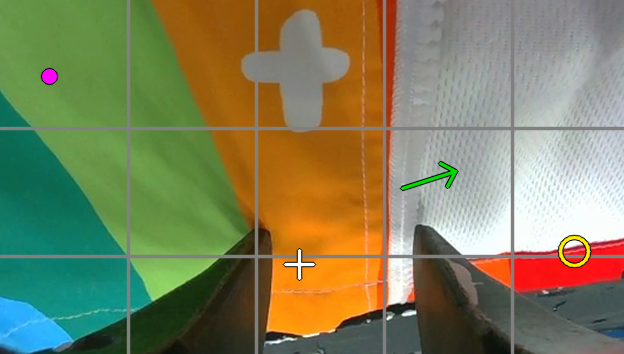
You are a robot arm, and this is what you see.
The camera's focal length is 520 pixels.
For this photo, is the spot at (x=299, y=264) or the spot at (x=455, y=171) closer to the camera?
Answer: The spot at (x=455, y=171) is closer to the camera.
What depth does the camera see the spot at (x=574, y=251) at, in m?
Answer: Maybe 0.162 meters.
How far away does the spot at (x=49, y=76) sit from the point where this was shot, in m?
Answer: Around 0.105 meters.
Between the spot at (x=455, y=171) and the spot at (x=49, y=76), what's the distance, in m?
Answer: roughly 0.094 meters
